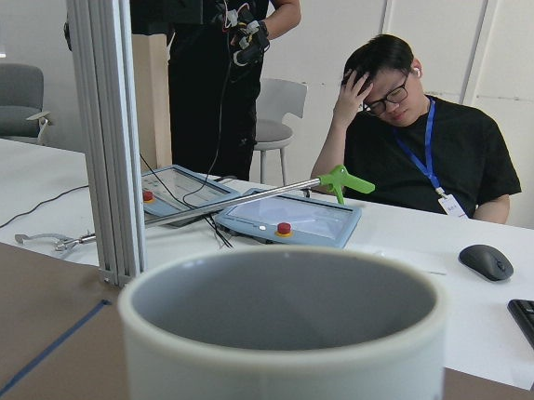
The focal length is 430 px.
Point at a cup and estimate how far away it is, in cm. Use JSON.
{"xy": [277, 344], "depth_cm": 15.5}
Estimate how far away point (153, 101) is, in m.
1.204
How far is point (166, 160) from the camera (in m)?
1.329
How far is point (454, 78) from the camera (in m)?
2.060
